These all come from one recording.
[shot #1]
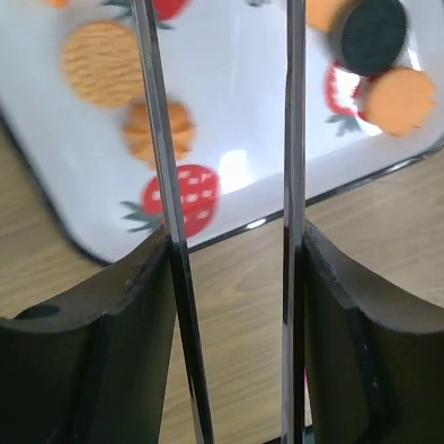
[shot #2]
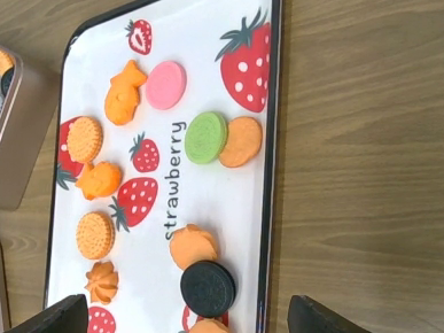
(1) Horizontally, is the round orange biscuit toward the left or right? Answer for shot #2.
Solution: left
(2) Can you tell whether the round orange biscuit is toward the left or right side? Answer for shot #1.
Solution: right
